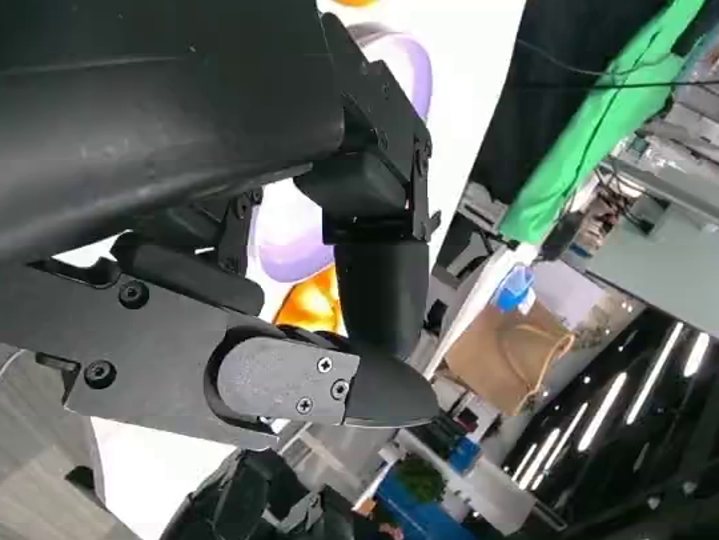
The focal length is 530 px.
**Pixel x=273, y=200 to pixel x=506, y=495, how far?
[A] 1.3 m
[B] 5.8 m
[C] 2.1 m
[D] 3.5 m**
[B]

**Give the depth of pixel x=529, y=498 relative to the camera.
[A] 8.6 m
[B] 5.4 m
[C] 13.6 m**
[B]

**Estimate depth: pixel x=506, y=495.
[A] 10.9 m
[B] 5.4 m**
[B]

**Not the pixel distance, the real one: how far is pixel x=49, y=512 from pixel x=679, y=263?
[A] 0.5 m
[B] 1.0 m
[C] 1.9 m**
[C]

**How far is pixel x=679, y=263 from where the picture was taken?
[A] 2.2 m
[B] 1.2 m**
[B]

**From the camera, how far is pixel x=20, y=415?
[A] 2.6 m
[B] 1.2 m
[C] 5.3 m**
[B]

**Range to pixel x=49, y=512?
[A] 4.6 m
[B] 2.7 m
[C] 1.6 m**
[C]

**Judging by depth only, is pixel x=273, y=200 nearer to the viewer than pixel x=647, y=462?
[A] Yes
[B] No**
[A]

